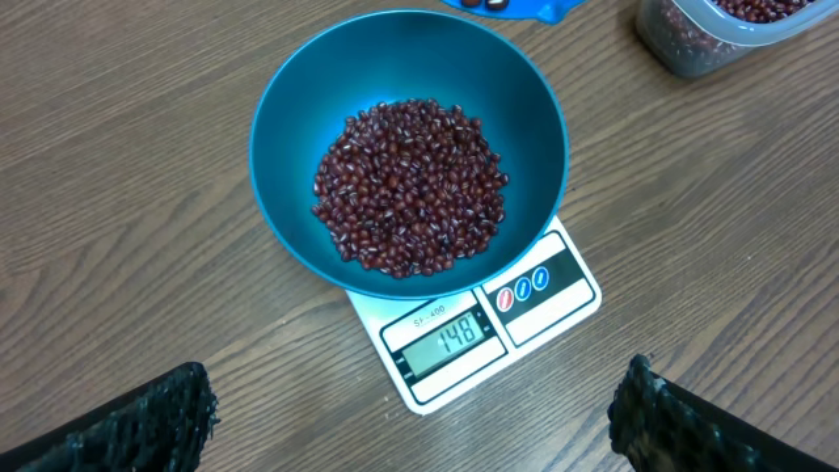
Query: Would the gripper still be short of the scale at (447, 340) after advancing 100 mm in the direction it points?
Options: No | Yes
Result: Yes
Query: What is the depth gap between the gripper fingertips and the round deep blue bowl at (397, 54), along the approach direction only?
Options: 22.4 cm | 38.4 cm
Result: 22.4 cm
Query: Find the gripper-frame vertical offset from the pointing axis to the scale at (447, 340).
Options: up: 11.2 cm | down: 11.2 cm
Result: down: 11.2 cm
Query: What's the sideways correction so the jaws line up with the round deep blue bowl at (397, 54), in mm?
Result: left: 14 mm
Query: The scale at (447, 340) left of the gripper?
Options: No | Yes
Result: No
